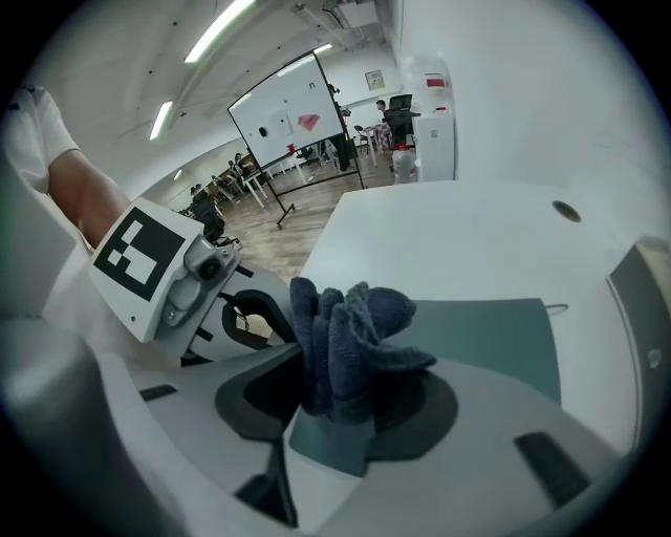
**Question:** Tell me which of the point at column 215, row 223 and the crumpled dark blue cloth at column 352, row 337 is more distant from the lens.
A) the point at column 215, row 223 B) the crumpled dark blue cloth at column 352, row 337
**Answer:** A

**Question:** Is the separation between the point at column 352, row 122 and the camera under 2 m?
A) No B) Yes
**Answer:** A

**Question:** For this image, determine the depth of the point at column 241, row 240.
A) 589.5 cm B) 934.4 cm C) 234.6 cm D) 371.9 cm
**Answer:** C

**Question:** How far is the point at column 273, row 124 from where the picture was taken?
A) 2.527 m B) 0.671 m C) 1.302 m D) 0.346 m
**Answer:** C

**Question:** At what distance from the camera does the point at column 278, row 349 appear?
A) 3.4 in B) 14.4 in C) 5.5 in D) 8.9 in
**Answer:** A

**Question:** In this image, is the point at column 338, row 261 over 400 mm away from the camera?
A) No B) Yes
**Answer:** A

